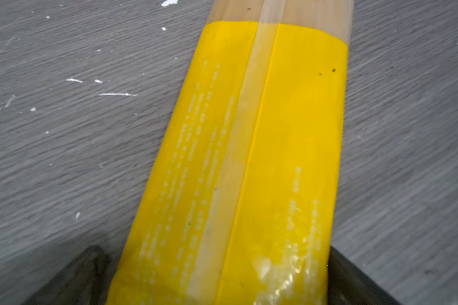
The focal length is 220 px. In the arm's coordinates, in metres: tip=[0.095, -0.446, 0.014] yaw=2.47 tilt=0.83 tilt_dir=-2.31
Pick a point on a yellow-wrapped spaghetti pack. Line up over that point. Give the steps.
Yellow-wrapped spaghetti pack: at (222, 273)
Going straight down, the gripper lands at: (205, 261)
Gap right in the image: about 0.004 m
Gap up in the image: about -0.002 m
Image right, in the arm's axes = (cos(yaw), sin(yaw)) = (cos(2.47), sin(2.47)) = (-0.783, 0.622)
Image up, in the arm's axes = (-sin(yaw), cos(yaw)) = (-0.622, -0.783)
Move = gap right * image right + gap up * image up = 0.004 * (-0.783, 0.622) + (-0.002) * (-0.622, -0.783) = (-0.002, 0.004) m
New position = tip + move = (0.095, -0.446) + (-0.002, 0.004) = (0.093, -0.442) m
Distance to move = sqrt((-0.002)^2 + 0.004^2) = 0.004 m
Already lined up (within 0.02 m)? 0.004 < 0.02, so yes
